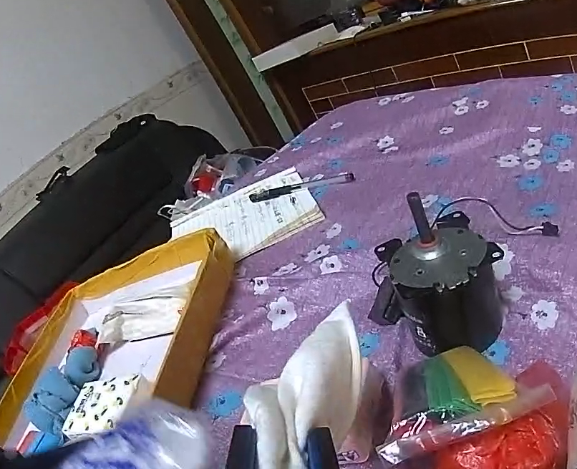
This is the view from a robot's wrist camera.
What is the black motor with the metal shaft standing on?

The purple flowered cloth

Report the depth value at the box @ (194, 326).

33 cm

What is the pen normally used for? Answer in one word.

Writing

More than 80 cm between the camera and the point @ (64, 384)? Write 1 for yes and 0 for no.

0

What is the distance between the camera and the point @ (36, 263)?

119 cm

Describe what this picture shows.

A flower-patterned purple cloth holds a motor, a notepad, plastic packets and an open box of small items, with a large black bag or case behind them.

Which has the larger distance to the camera, the white cloth @ (301, 407) or the spotted tissue pack @ (104, 403)?

the spotted tissue pack

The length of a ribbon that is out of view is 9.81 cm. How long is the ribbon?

The ribbon is 9.81 cm long.

